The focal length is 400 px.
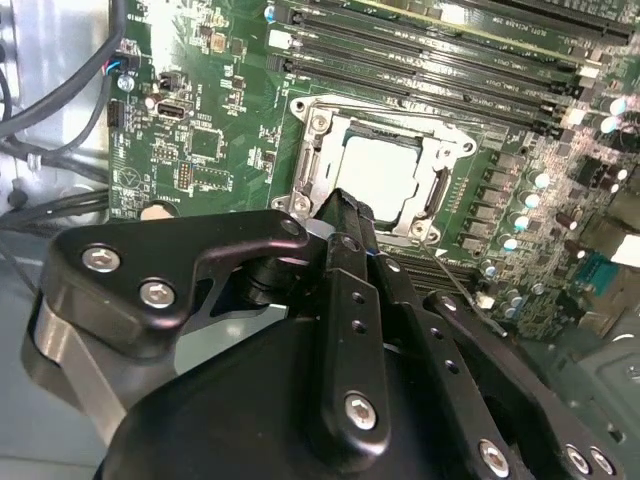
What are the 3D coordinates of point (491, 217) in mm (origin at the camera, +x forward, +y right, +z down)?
(232, 102, -11)

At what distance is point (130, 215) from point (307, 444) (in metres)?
0.207

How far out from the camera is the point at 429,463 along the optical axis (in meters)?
0.068

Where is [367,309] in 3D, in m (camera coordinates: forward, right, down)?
(0.092, 0.011, 0.017)

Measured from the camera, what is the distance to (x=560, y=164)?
0.734ft

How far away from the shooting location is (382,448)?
0.200 feet

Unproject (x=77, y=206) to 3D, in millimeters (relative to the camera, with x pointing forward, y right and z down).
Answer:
(239, -146, -19)

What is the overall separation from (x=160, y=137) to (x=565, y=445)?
21.3 centimetres

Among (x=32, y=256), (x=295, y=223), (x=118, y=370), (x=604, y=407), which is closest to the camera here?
(x=118, y=370)

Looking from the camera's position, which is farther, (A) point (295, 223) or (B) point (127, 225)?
(A) point (295, 223)

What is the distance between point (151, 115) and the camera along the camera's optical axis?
0.208 meters

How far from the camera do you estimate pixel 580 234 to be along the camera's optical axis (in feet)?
0.795

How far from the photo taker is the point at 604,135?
0.217 metres

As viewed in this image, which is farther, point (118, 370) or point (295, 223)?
point (295, 223)

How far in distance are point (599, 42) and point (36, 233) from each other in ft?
1.112

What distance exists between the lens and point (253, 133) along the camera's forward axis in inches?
8.38

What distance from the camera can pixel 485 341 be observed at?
0.110m

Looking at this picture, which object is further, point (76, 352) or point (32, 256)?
point (32, 256)

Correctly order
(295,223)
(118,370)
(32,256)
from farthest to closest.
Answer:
(32,256)
(295,223)
(118,370)

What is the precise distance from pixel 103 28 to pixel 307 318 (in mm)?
198

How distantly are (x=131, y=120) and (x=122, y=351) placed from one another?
0.174m

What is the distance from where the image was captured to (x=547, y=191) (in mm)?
231
